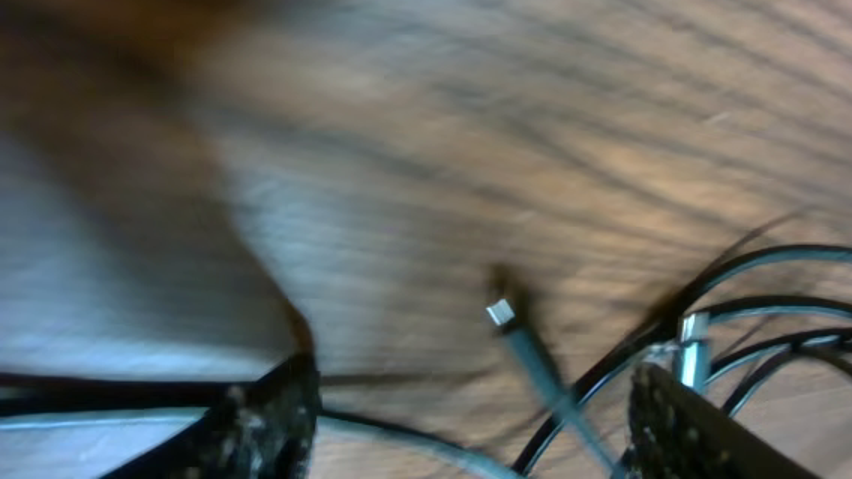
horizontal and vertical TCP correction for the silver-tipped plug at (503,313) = Right: 0.6 centimetres, then up: 0.0 centimetres.
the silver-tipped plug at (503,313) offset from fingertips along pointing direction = 2.1 centimetres.
